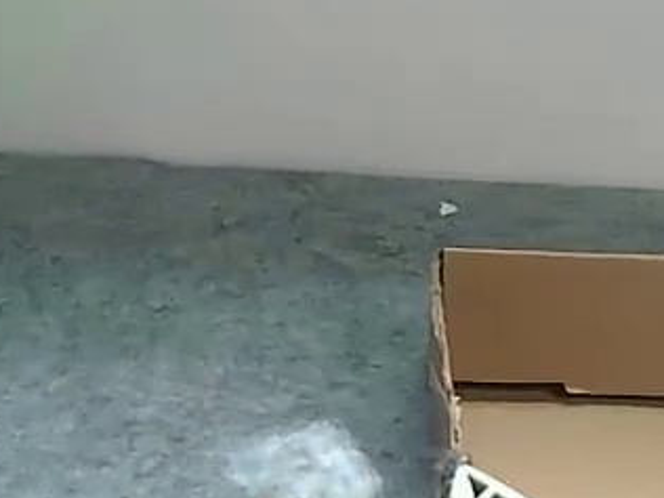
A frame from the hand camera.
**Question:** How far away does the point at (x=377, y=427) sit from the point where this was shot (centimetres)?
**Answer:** It's 33.7 centimetres away.

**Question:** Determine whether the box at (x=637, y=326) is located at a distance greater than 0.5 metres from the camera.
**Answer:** no

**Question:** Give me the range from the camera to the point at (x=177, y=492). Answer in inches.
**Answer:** Depth: 12.2 inches.

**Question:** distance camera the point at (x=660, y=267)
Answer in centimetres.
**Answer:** Estimated at 33.6 centimetres.

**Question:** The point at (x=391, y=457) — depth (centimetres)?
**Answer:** I'd say 32.5 centimetres.

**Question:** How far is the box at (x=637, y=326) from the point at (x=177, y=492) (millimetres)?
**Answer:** About 174 millimetres, straight-line.

